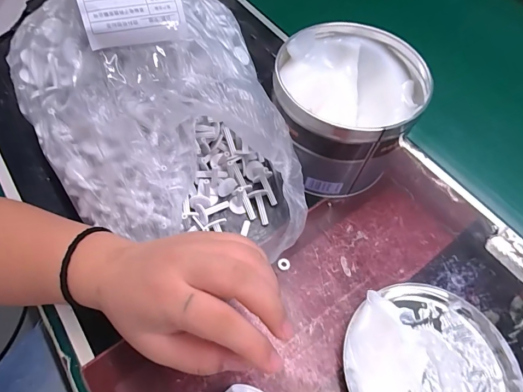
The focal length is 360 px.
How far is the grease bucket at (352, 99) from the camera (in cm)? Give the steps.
Edges: (352, 22), (352, 195)
True size ≈ 16.5 cm
Size in the image = 195 - 22 = 173 px
Distance from the camera = focal length * true size / size in the image = 360 * 16.5 / 173 = 34.3 cm
